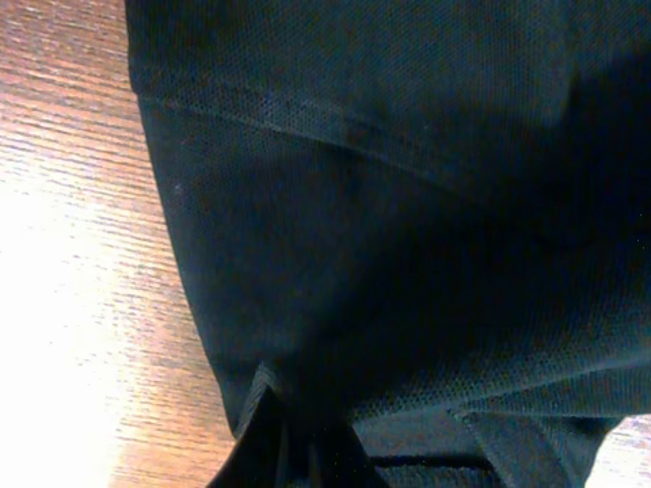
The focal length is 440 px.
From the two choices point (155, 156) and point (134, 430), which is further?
point (134, 430)

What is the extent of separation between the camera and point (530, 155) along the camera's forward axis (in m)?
0.11

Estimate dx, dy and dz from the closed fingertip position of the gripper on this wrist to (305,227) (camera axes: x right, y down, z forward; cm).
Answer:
(0.1, -3.8, 1.7)

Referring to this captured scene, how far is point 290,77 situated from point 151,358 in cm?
9.3

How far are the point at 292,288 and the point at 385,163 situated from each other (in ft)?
0.13

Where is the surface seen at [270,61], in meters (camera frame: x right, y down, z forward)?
(-0.012, -0.040, 0.096)

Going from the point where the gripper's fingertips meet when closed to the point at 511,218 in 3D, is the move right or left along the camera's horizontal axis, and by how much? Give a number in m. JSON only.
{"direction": "right", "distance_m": 0.054}

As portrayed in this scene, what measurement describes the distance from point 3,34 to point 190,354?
0.10m

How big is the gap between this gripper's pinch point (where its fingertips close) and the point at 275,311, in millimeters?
29

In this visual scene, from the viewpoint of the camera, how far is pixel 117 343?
13.1 centimetres

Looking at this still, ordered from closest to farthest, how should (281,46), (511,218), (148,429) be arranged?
(281,46) < (511,218) < (148,429)

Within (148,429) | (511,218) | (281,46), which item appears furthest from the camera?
(148,429)

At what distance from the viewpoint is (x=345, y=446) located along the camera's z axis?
2.53 inches

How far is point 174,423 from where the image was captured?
14.2 cm

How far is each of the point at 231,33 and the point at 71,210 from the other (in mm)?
64

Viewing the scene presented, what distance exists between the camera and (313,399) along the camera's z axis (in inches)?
3.14

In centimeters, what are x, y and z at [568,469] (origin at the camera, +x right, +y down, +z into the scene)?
(7.5, 7.0, 13.8)

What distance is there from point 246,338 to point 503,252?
7.2cm

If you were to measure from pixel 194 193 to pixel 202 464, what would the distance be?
98 millimetres

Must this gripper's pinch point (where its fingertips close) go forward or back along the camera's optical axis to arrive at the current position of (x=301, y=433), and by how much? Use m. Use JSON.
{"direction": "back", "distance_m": 0.022}

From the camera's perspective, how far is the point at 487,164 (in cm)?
11.2

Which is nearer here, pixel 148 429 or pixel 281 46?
pixel 281 46

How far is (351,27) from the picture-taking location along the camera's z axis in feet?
0.32

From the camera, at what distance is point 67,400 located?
0.454ft

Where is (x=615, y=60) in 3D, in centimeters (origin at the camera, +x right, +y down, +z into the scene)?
(6.8, -4.3, 10.6)

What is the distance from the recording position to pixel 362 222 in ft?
0.37
